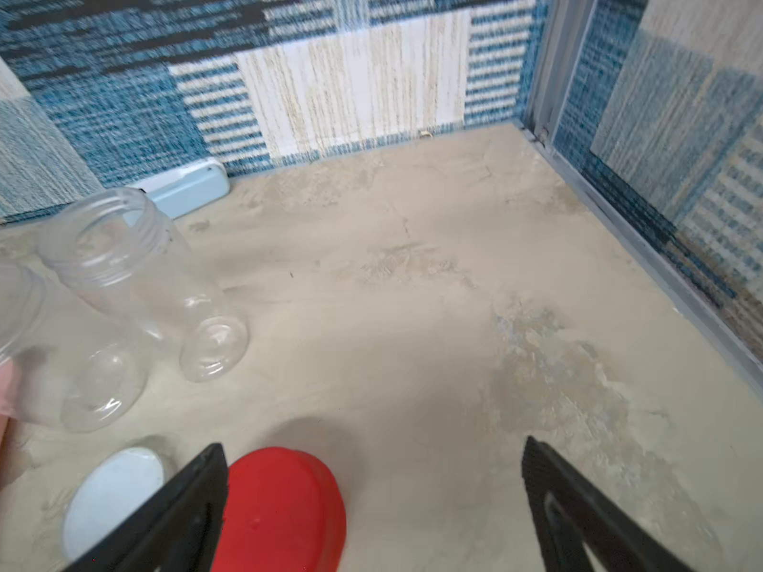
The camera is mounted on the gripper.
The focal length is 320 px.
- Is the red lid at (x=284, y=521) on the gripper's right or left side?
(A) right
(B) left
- B
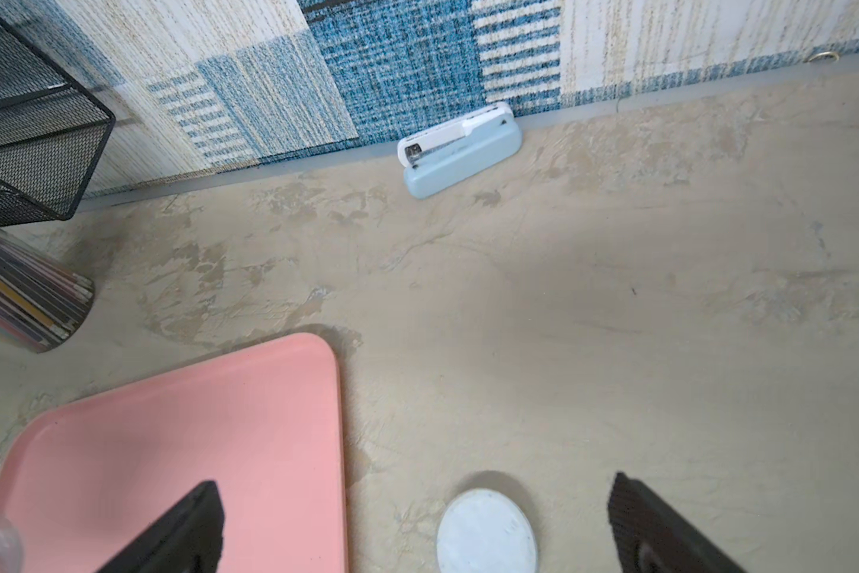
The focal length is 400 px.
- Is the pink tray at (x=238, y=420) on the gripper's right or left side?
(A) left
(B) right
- A
